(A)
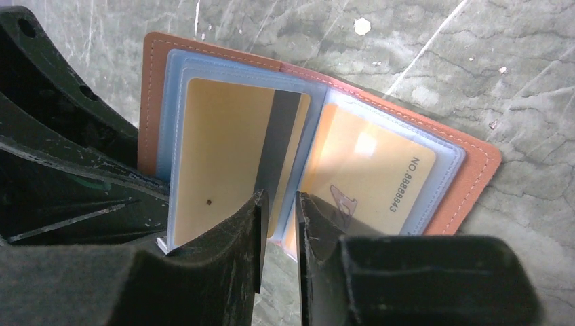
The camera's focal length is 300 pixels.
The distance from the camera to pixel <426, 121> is 0.114m.
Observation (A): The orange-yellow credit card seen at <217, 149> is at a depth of 0.124m.
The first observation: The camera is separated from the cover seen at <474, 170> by 0.106m.
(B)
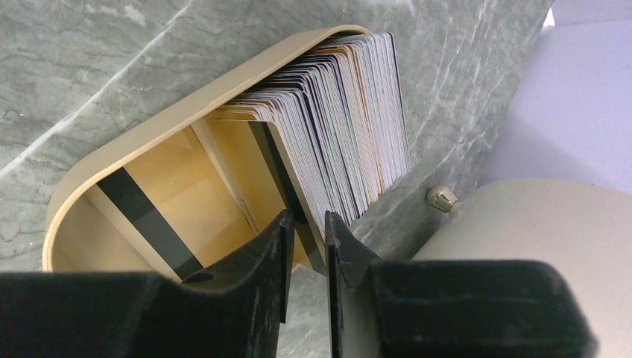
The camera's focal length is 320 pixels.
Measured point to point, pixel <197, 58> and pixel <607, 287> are 0.258m apart.
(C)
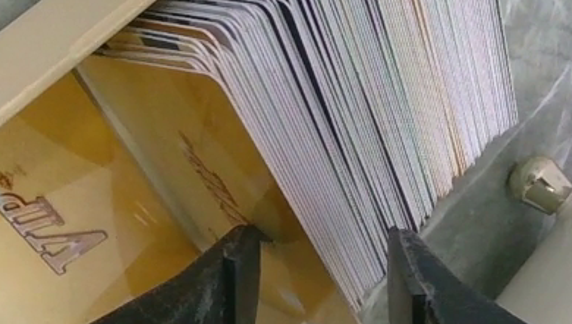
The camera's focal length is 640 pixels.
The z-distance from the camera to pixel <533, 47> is 0.287m.
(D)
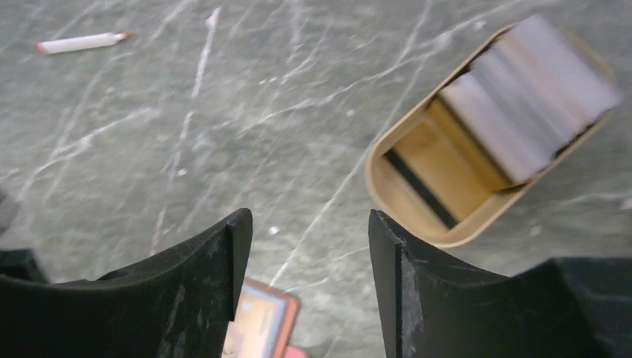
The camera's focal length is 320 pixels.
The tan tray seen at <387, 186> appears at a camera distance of 0.286m.
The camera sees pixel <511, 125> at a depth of 0.224m.
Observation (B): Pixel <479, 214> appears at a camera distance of 0.277m.
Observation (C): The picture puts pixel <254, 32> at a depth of 0.118m.
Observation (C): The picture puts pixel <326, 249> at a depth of 0.143m.
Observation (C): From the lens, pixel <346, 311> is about 0.154m away.
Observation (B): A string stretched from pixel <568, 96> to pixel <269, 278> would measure 0.506m.
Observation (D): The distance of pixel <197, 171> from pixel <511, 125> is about 0.276m.
